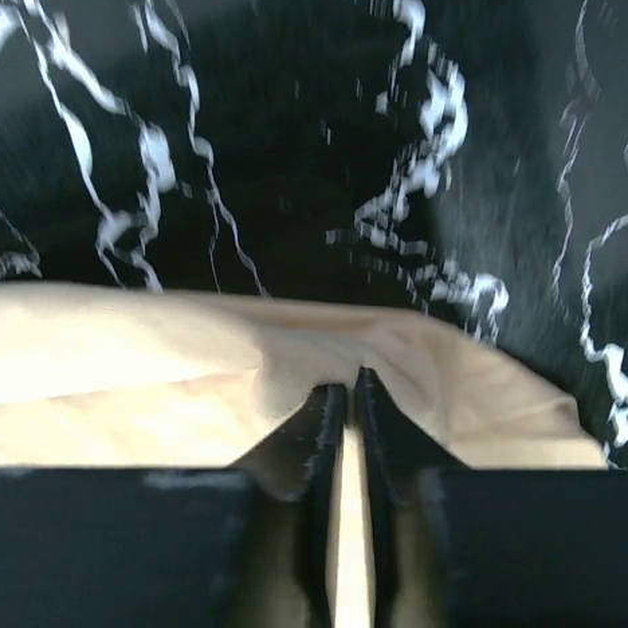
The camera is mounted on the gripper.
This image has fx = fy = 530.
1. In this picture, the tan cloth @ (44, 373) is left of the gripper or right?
For the tan cloth @ (44, 373), it's left.
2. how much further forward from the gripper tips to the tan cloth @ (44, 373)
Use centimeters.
3.4 centimetres forward.
